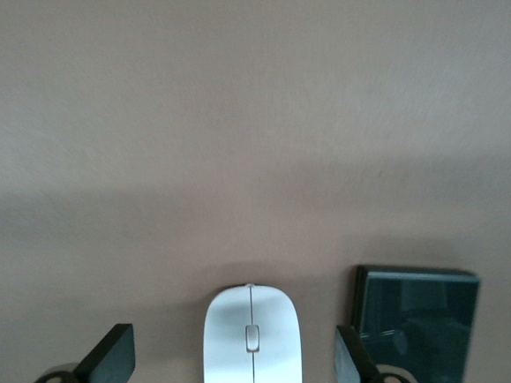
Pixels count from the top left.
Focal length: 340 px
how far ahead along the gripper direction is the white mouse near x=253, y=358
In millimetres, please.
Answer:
27 millimetres.
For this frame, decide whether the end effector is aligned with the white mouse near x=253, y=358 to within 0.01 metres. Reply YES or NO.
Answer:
NO.
